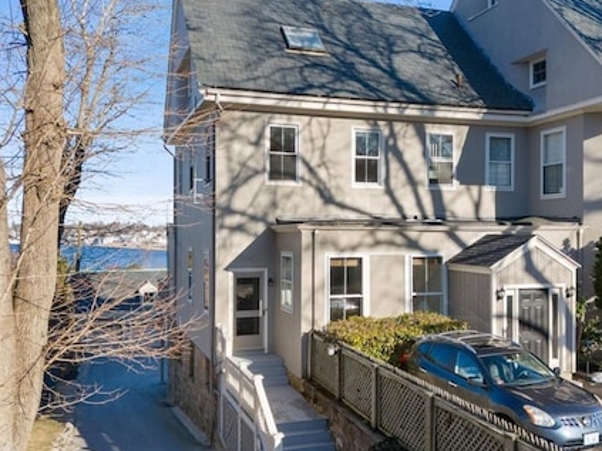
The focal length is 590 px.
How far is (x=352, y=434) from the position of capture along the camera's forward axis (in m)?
10.4

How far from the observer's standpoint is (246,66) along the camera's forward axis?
1557cm

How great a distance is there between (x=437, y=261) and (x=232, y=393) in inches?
228

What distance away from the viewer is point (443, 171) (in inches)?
654

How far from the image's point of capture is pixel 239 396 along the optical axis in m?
12.9

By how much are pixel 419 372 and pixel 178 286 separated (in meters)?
12.1

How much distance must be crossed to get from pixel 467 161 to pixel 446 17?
23.5ft

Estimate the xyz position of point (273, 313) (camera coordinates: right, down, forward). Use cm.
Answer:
(-67, 224, 1509)

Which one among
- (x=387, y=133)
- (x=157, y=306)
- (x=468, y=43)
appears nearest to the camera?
(x=157, y=306)

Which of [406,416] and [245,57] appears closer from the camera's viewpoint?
[406,416]

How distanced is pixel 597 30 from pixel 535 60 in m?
1.81

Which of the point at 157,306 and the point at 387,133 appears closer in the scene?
the point at 157,306

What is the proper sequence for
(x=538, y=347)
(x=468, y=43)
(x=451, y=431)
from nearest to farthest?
(x=451, y=431) → (x=538, y=347) → (x=468, y=43)

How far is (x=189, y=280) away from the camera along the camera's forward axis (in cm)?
1890

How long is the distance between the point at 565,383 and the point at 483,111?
9142 millimetres

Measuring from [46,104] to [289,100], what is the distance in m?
8.29

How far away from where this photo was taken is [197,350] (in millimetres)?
17965

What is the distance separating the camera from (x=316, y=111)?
609 inches

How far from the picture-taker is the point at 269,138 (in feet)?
49.9

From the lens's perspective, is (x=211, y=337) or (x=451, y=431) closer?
(x=451, y=431)

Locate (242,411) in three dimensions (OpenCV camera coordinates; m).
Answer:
(-1.23, 3.96, 12.66)

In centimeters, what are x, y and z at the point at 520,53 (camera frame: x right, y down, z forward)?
(653, -513, 1740)

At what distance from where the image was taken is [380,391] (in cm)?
992
